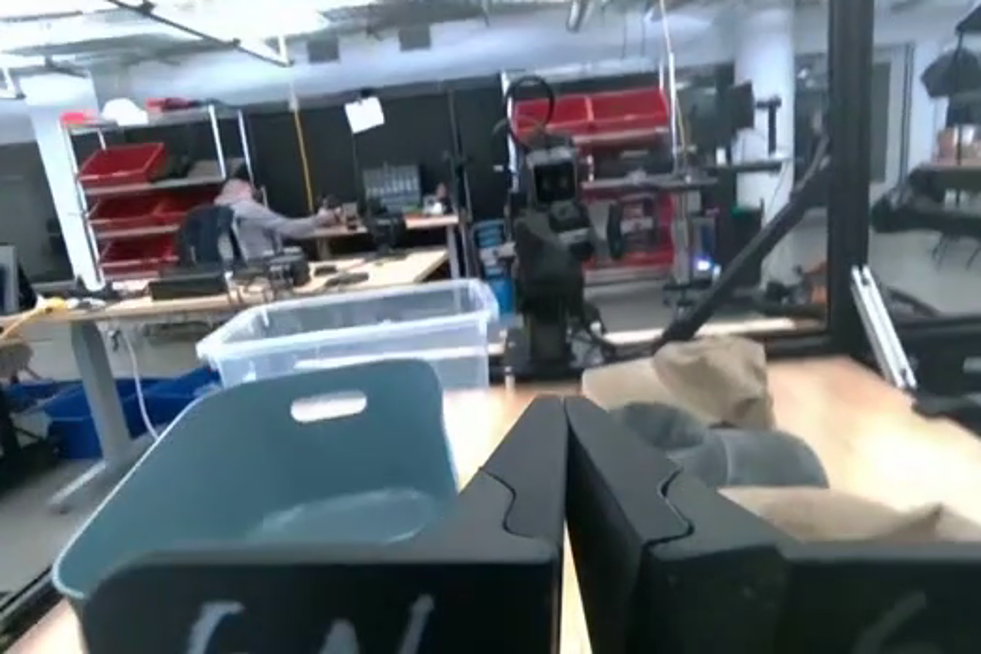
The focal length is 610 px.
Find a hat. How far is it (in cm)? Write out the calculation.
Location: (701, 374)
Edge pixels: (583, 382), (767, 382)
Span in pixels = 767 − 583 = 184 px
Physical span ≈ 17.8 cm
Depth = focal length × physical span ÷ span in pixels = 610 × 17.8 ÷ 184 = 59.0 cm
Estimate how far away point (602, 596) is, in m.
0.077
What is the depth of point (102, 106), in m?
4.405
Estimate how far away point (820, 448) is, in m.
0.532
